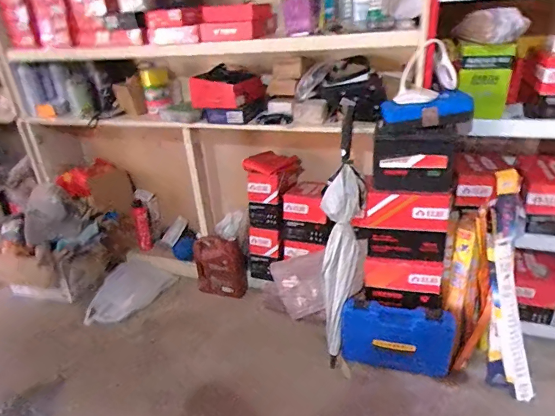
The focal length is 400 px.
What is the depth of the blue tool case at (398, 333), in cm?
144.6
